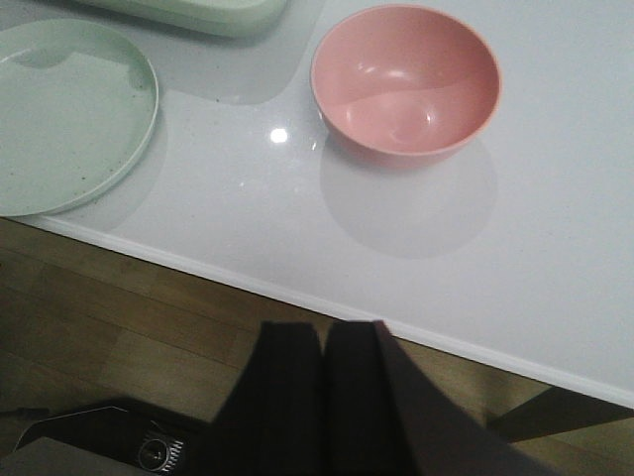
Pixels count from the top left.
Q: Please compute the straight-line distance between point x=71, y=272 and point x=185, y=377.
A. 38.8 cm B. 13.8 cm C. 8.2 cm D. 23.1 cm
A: A
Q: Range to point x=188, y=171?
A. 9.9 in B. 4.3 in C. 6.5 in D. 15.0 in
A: D
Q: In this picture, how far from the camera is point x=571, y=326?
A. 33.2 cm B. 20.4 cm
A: A
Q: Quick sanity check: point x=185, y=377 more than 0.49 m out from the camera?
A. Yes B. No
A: A
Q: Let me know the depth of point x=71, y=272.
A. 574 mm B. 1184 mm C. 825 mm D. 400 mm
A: B
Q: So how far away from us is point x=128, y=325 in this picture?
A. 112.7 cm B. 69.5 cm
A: A
